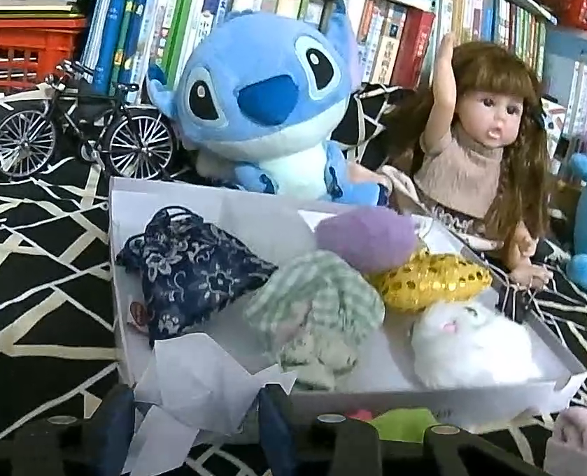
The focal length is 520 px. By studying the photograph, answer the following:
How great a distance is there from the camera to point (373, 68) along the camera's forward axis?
57.2 centimetres

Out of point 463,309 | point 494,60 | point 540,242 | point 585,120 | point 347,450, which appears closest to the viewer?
point 347,450

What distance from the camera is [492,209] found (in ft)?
1.723

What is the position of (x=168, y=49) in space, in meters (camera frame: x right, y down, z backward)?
(-0.115, -0.185, -0.476)

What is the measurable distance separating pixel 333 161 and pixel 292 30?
119mm

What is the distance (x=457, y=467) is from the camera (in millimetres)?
80

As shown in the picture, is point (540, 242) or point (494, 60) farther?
point (540, 242)

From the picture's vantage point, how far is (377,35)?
56.0cm

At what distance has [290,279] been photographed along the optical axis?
0.834 feet

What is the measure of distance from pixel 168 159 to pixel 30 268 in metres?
0.217

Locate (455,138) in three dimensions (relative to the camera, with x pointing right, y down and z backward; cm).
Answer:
(17.0, -10.3, -51.9)

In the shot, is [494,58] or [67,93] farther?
[494,58]

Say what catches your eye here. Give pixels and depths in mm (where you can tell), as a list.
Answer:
- navy floral pouch (189, 271): 268 mm
- crumpled white tissue (196, 390)
- doll (483, 145): 503 mm
- white fluffy toy (469, 348): 286 mm
- green checked cloth (315, 313): 253 mm
- toy bicycle (85, 131): 438 mm

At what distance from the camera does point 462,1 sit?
591 millimetres

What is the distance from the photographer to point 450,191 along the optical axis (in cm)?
52.5

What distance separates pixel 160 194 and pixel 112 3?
20.5 centimetres

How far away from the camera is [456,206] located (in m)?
0.530

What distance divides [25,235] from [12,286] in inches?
2.60
